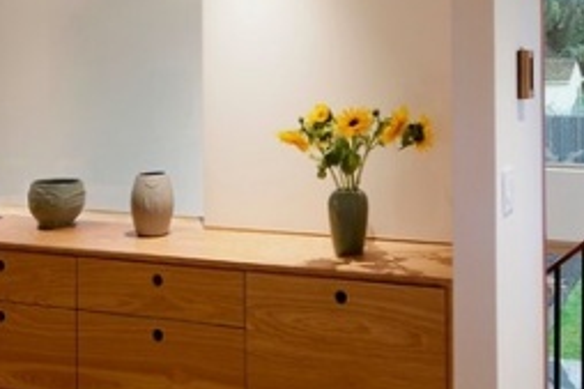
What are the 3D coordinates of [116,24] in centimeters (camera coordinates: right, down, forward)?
(-64, -63, 378)

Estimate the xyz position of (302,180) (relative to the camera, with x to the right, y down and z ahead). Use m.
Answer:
(0.04, -0.05, 3.30)

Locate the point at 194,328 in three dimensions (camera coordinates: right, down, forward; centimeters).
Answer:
(-28, 39, 302)

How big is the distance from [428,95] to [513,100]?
1.20ft

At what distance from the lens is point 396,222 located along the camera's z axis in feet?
10.4

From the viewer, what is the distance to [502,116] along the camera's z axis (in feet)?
8.63

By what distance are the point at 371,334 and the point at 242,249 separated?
0.55 metres

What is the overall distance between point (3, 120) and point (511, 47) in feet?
7.14

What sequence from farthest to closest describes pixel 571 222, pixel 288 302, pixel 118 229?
pixel 571 222, pixel 118 229, pixel 288 302

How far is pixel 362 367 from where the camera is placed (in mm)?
2775

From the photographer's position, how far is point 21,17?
13.1 ft

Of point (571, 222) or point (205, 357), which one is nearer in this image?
point (205, 357)

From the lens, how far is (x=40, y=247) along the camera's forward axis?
3.26 metres

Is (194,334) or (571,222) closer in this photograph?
(194,334)

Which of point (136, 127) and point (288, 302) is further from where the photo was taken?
point (136, 127)

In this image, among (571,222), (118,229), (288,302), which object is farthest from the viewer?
(571,222)

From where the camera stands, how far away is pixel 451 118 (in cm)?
277

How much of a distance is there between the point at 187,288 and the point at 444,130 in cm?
91

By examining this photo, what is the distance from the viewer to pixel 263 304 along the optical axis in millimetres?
2902

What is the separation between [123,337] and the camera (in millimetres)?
3138

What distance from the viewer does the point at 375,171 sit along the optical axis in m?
3.18

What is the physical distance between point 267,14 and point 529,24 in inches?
34.3

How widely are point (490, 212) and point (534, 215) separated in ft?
1.56
